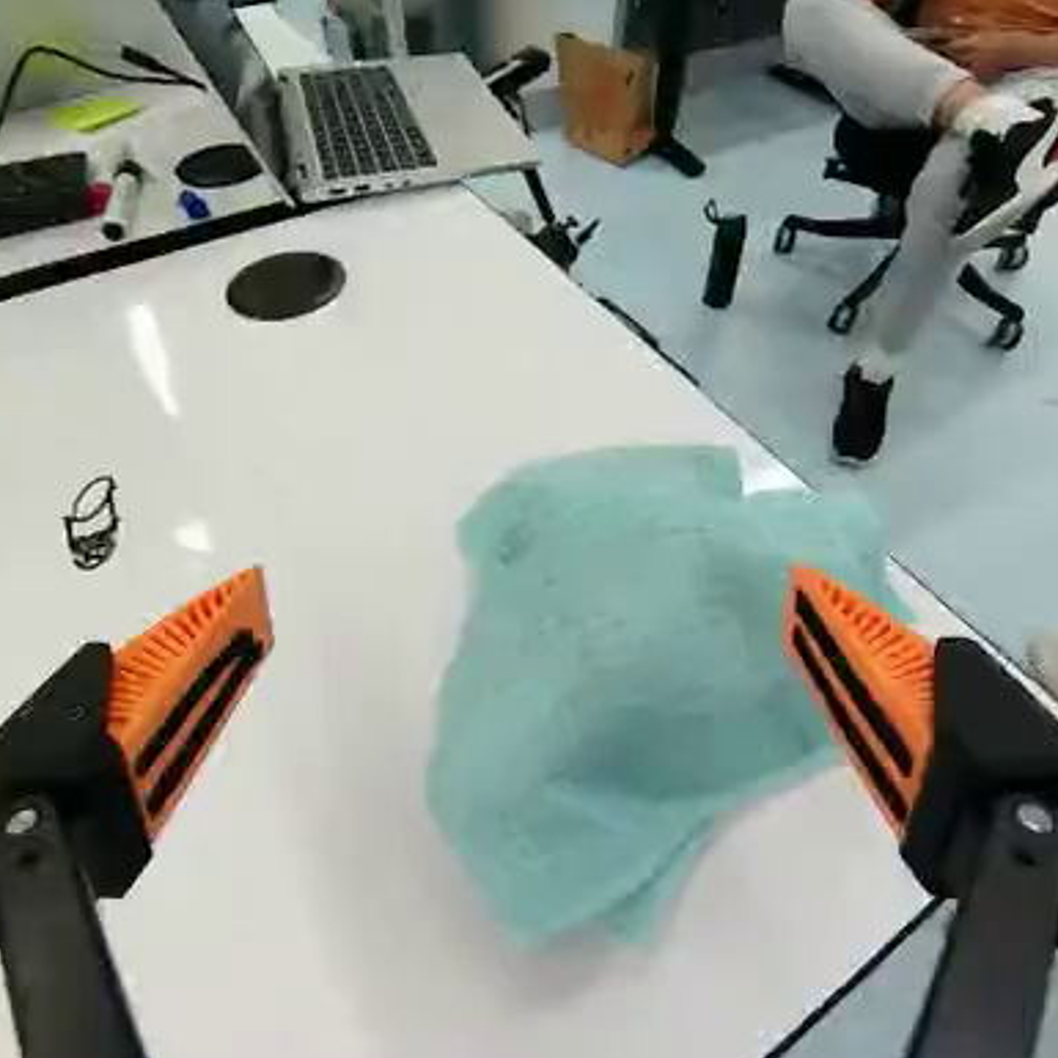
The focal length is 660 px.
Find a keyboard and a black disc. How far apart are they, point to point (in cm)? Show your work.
Keyboard: pixel (364, 125), depth ≈ 65.8 cm
Black disc: pixel (289, 284), depth ≈ 50.1 cm
Difference in the image plane ≈ 19.9 cm
Depth difference = 65.8 - 50.1 = 15.7 cm
Straight-line distance = sqrt(difference in the image plane^2 + depth difference^2) = sqrt(19.9^2 + 15.7^2) = 25.3 cm
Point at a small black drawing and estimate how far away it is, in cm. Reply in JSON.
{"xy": [94, 523], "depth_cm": 35.4}
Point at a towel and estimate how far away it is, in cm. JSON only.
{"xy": [625, 702], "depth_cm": 23.2}
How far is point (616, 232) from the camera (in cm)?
201.5
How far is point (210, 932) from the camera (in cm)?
23.1
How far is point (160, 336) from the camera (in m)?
0.464
